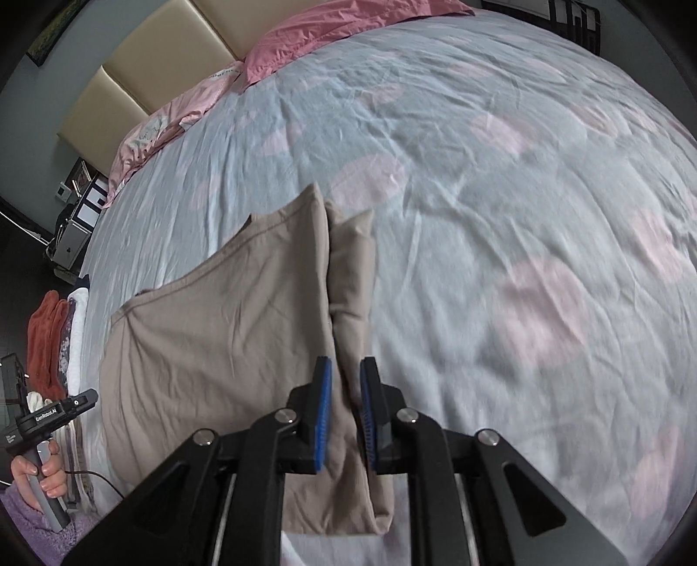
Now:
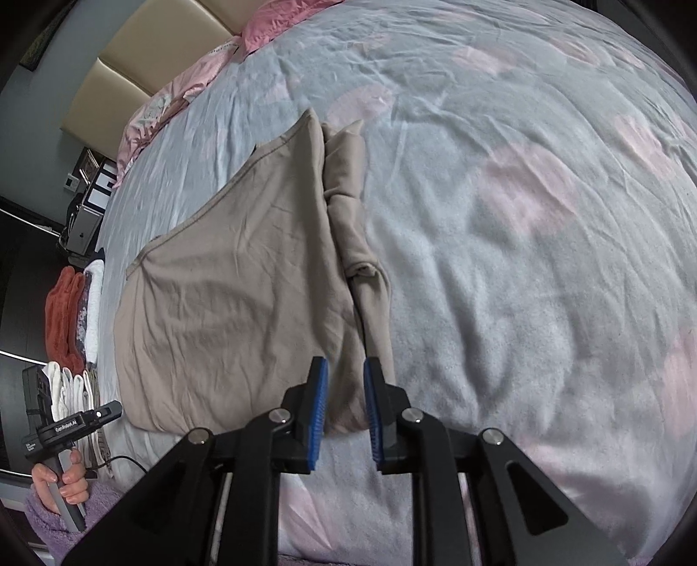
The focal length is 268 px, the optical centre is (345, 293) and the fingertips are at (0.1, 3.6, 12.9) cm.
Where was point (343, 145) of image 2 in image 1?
[352, 249]
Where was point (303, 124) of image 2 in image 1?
[305, 203]
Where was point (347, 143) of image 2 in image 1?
[357, 247]
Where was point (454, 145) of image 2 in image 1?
[471, 254]
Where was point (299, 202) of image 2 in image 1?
[300, 309]
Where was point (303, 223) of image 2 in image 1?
[306, 337]
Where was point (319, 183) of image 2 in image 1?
[323, 292]
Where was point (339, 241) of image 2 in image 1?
[345, 371]
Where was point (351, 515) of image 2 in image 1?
out of view
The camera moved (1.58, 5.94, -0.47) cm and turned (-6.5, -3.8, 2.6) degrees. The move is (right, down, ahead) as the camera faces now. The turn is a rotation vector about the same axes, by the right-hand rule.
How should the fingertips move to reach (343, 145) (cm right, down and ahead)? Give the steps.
Match in image 1: (352, 249)
Lens distortion: too large to triangulate
Estimated depth ~ 18.5 cm
Right of the camera ~ -0.1 cm
Down from the camera ~ -11.5 cm
Offset = (right, down, depth) - fingertips = (-0.1, -11.5, 18.5) - (0.1, 3.6, 12.9) = (-0.2, -15.1, 5.6) cm
Would the fingertips close on that exact spot? no
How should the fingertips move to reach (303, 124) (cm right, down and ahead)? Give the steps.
Match in image 1: (305, 203)
Lens distortion: too large to triangulate
Estimated depth ~ 22.2 cm
Right of the camera ~ -4.1 cm
Down from the camera ~ -16.5 cm
Offset = (right, down, depth) - fingertips = (-4.1, -16.5, 22.2) - (0.1, 3.6, 12.9) = (-4.2, -20.1, 9.3) cm
Would the fingertips close on that exact spot? no
